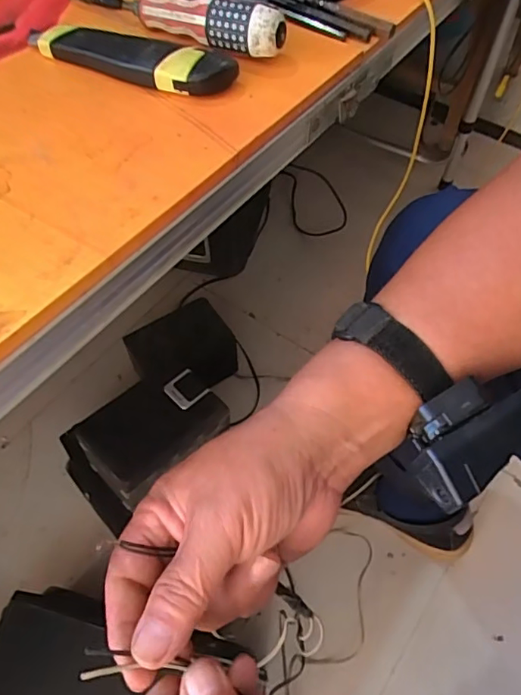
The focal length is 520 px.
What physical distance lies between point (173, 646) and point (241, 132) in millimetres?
280

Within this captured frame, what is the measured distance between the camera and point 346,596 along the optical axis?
65.1cm

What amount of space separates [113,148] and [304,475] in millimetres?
223

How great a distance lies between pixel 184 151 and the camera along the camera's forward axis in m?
0.32

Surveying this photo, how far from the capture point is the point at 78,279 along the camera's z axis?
0.26 meters

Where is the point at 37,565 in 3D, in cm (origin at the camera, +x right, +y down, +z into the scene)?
(-29.7, 29.0, 69.7)

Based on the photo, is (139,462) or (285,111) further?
(139,462)

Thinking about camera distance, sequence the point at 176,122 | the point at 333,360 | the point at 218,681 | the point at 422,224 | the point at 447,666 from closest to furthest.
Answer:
the point at 218,681, the point at 333,360, the point at 176,122, the point at 422,224, the point at 447,666

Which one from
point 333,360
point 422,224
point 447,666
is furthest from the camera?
point 447,666

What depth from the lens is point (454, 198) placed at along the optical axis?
37.8cm

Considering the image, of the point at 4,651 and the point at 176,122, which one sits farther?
the point at 4,651

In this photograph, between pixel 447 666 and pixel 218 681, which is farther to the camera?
pixel 447 666

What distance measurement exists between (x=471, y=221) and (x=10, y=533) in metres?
0.71

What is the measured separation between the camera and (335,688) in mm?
610

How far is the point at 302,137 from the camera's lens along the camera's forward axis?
1.222 ft

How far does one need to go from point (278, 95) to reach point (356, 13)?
0.387 feet

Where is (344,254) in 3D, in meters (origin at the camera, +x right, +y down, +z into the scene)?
(0.165, -0.183, 1.026)

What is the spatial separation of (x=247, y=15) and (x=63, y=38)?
127 millimetres

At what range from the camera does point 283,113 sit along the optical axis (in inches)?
13.33

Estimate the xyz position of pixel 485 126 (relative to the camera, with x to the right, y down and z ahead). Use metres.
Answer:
(0.505, -0.494, 1.174)

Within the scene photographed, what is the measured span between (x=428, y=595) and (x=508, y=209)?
1.863ft

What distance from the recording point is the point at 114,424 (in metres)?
0.56

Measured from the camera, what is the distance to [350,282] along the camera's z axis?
1.02 metres
